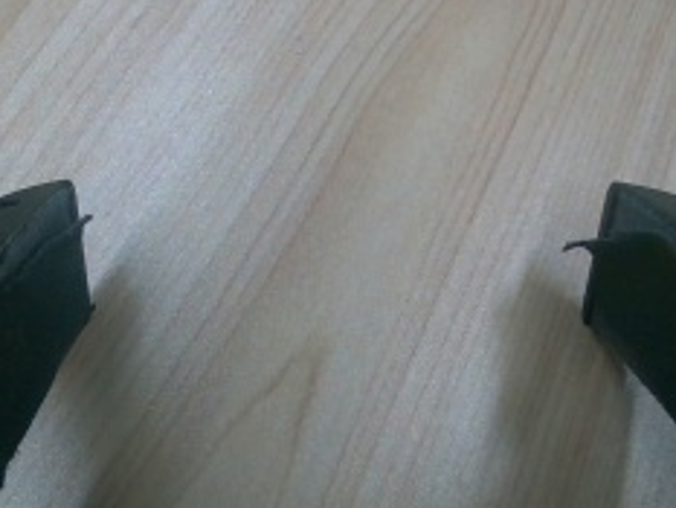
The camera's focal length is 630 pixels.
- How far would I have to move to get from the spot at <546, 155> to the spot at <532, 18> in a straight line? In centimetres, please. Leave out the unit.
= 3.2
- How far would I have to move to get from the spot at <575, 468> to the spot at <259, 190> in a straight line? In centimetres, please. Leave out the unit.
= 6.5
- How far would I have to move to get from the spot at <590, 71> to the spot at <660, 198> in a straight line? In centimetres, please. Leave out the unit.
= 5.0
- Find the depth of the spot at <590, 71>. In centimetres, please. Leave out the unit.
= 12.4
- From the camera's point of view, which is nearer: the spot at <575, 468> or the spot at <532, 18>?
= spot at <575, 468>
